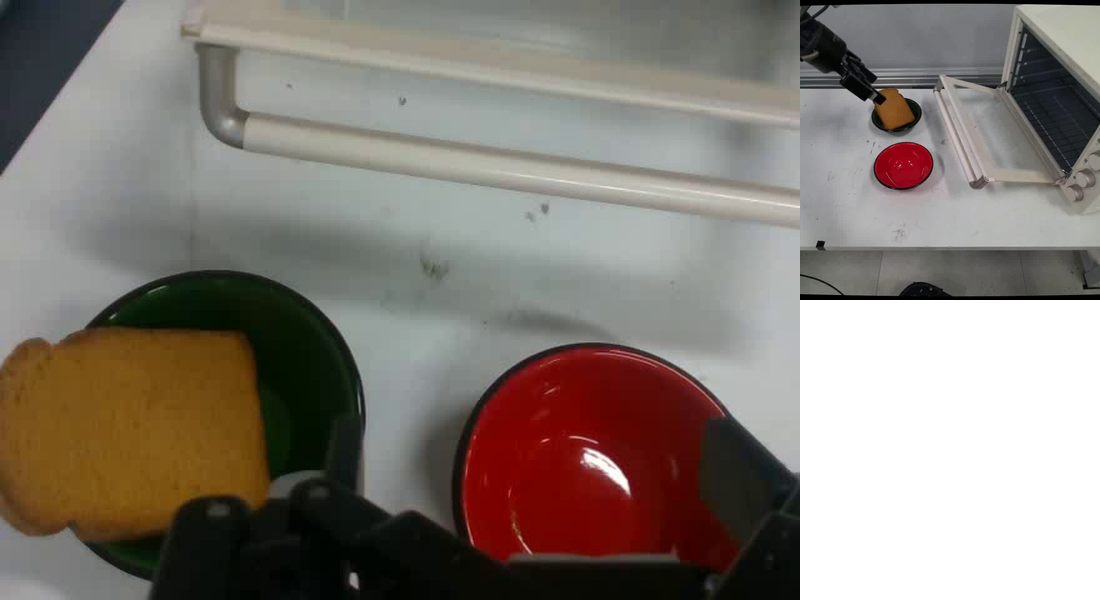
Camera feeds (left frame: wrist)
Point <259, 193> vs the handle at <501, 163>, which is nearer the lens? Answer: The handle at <501, 163> is in front.
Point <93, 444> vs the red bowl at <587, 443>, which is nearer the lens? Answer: Point <93, 444> is in front.
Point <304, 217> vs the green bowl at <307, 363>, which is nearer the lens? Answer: The green bowl at <307, 363> is in front.
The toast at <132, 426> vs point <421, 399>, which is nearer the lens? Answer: The toast at <132, 426> is in front.
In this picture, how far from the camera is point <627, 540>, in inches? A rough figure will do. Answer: The camera is 17in from point <627, 540>.
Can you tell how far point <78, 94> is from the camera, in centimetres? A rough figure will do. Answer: 50cm or so.
